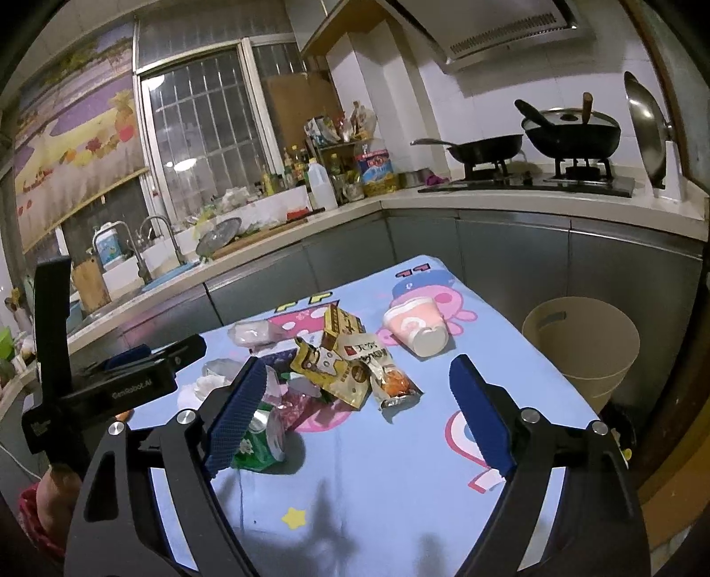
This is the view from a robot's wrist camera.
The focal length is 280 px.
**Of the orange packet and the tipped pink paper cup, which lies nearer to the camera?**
The orange packet.

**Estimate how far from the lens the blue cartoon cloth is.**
21.9 cm.

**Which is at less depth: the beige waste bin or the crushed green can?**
The crushed green can.

